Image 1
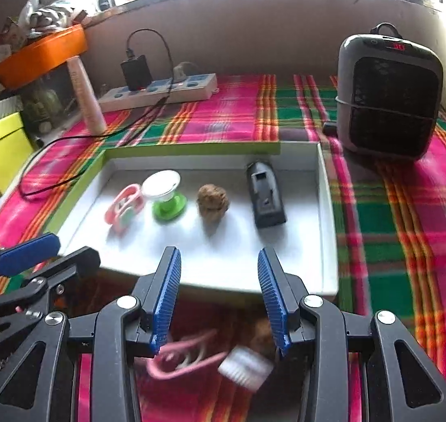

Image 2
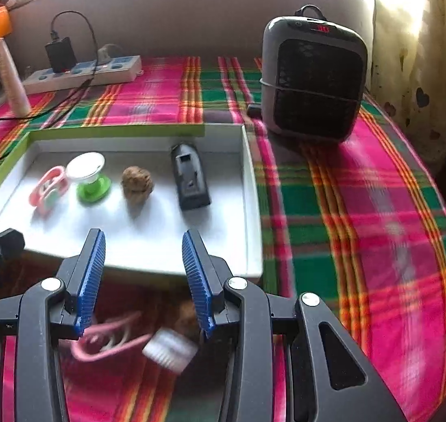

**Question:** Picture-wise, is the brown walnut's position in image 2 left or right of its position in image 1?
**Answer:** left

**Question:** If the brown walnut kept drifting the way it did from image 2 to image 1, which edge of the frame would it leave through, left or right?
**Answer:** right

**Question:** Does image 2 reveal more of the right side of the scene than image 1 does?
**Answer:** yes

